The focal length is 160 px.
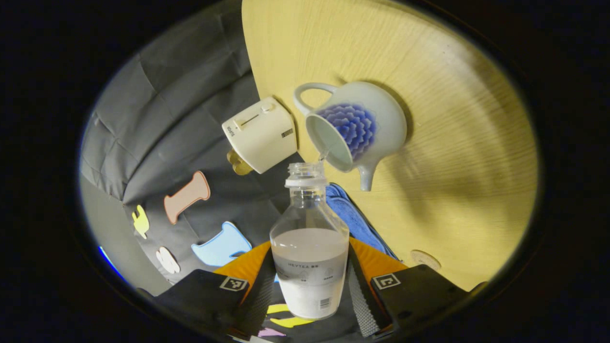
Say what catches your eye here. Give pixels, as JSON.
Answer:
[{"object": "teapot", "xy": [356, 127]}]

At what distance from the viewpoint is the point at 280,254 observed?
0.319 ft

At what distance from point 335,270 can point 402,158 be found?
0.151 m

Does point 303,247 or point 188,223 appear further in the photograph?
point 188,223

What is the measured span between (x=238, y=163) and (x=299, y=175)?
0.342m

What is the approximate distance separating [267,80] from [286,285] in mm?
432

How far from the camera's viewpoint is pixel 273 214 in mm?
527

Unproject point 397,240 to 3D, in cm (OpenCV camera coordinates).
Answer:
(21.5, 18.2, 27.8)

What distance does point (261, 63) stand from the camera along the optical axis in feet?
0.879

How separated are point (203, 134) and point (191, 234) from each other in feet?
1.713

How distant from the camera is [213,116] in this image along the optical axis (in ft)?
1.718

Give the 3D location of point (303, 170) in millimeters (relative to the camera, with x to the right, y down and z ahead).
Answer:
(-1, -1, 112)

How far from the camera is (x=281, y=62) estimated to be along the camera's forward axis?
0.210 meters

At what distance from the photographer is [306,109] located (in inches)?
5.75

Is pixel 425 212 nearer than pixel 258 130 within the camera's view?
Yes

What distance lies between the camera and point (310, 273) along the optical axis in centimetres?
8.7

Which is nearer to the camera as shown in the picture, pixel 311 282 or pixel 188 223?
pixel 311 282

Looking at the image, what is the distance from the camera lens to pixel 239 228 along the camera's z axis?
50.9 cm
